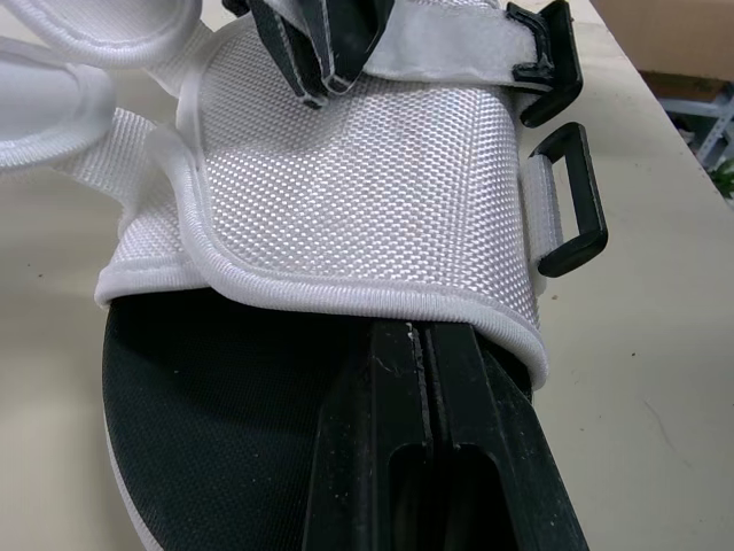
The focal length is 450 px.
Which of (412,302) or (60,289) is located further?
(60,289)

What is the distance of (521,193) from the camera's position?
0.113m

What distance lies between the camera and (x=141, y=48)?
0.102 m

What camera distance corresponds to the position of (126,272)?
10.4 cm

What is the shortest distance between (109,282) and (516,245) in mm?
94

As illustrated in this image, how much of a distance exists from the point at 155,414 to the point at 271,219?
0.051 metres

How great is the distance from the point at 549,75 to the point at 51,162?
11.9cm

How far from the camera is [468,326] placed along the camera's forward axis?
0.245 feet

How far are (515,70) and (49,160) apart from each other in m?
0.108

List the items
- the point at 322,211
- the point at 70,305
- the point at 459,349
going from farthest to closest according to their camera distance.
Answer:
1. the point at 70,305
2. the point at 322,211
3. the point at 459,349

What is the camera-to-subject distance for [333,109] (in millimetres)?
102

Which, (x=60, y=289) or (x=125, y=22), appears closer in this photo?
(x=125, y=22)

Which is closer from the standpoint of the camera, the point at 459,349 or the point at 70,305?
the point at 459,349

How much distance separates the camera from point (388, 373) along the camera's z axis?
2.49 inches

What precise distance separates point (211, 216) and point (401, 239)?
0.042 meters

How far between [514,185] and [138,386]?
0.100m

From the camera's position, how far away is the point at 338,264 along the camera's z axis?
8.4 cm

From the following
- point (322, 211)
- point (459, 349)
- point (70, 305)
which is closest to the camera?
point (459, 349)

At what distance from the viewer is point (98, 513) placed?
3.46 inches

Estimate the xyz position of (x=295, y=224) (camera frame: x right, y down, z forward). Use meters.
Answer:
(-0.015, -0.010, 0.092)

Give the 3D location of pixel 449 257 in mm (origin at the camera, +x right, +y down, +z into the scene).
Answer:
(15, -3, 83)

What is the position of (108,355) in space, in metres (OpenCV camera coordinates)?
(-0.063, 0.020, 0.108)

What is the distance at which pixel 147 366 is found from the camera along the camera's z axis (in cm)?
10.7
